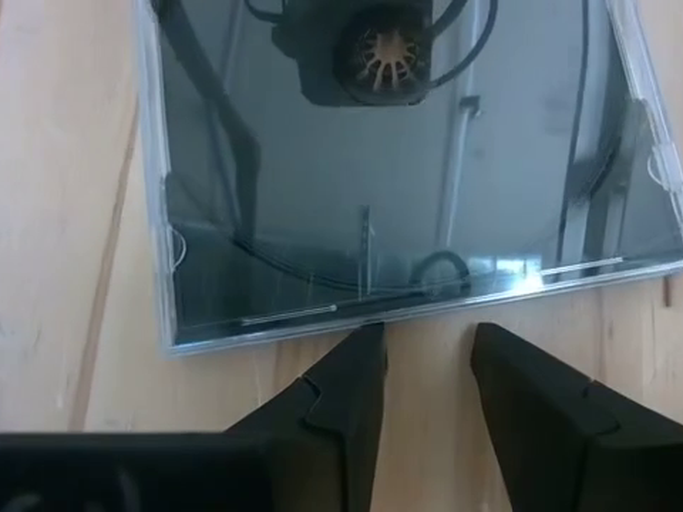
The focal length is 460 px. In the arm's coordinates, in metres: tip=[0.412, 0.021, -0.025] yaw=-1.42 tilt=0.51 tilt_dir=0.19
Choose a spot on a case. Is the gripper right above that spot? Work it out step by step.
Case: pixel (346, 215)
Going straight down, the gripper lands at: (431, 336)
Offset right in the image: about -0.019 m
Offset up in the image: about 0.026 m
Image right, in the arm's axes = (cos(yaw), sin(yaw)) = (cos(-1.42), sin(-1.42)) = (0.150, -0.989)
Image up, in the arm's axes = (-sin(yaw), cos(yaw)) = (0.989, 0.150)
Move = offset right * image right + offset up * image up = -0.019 * (0.150, -0.989) + 0.026 * (0.989, 0.150) = (0.023, 0.023) m
Goal = tip + move = (0.412, 0.021) + (0.023, 0.023) = (0.435, 0.044) m
Distance to move = sqrt(0.023^2 + 0.023^2) = 0.033 m
Lined up (within 0.02 m)? 0.033 >= 0.02, so no
